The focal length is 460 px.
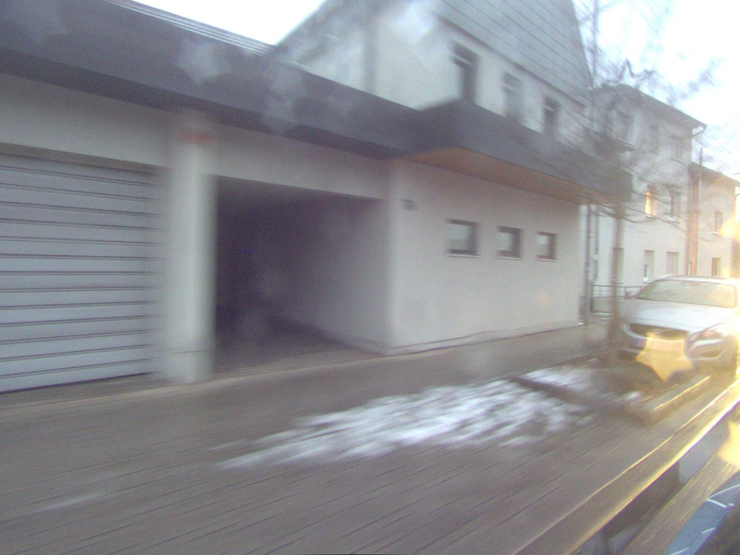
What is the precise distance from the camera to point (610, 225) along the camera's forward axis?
1806 centimetres

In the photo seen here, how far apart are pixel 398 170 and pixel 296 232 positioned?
345 centimetres

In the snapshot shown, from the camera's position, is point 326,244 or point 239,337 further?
point 326,244

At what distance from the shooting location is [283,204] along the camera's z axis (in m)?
10.4

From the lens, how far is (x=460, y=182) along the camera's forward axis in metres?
8.43

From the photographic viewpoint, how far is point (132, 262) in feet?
17.2

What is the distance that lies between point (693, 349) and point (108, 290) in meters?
8.03

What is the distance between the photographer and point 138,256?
5.29 meters

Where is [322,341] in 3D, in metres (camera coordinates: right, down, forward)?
(-0.86, 1.09, 8.14)

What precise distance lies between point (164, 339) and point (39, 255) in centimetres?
152

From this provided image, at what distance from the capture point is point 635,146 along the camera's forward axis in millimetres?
5889

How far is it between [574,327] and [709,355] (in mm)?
4637

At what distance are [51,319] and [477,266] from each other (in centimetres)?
685

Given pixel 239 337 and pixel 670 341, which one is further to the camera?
pixel 239 337

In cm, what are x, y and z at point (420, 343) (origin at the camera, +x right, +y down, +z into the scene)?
(84, 105, 771)

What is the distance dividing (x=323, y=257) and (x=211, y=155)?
383 centimetres

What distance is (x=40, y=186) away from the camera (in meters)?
4.61

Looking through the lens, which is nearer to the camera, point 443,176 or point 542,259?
point 443,176

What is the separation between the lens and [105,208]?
5012 millimetres

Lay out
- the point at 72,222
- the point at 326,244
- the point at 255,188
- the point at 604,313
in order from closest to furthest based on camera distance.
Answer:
the point at 72,222, the point at 255,188, the point at 326,244, the point at 604,313

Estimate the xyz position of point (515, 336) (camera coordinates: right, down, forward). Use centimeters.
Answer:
(301, 119, 966)

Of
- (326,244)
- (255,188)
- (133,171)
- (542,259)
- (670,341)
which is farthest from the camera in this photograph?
(542,259)

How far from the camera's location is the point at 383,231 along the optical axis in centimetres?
754
